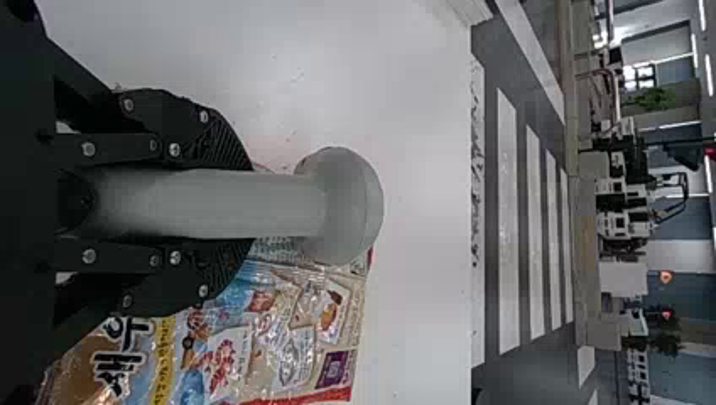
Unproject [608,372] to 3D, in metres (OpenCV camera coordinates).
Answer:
(5.782, 4.049, 8.577)

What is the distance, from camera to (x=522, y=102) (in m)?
3.888

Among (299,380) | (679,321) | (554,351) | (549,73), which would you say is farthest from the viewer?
(679,321)

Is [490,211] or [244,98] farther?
[490,211]

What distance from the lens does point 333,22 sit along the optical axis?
360 millimetres

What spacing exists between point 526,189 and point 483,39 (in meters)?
1.567

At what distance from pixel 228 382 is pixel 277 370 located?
0.109ft

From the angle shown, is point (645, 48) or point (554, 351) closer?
point (554, 351)

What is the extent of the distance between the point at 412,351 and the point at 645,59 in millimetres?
15118

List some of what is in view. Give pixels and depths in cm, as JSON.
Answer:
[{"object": "snack bag", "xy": [287, 336], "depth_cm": 23.2}]

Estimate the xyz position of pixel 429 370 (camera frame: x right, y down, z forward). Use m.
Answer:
(0.082, 0.212, 0.456)

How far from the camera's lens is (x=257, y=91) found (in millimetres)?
281

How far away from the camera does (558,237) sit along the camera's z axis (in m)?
4.875

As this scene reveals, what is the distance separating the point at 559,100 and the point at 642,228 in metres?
4.388

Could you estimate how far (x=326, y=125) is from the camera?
0.340 m

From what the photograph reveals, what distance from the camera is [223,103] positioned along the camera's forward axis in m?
0.256

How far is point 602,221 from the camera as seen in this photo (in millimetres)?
7783

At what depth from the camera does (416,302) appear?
44.4 cm
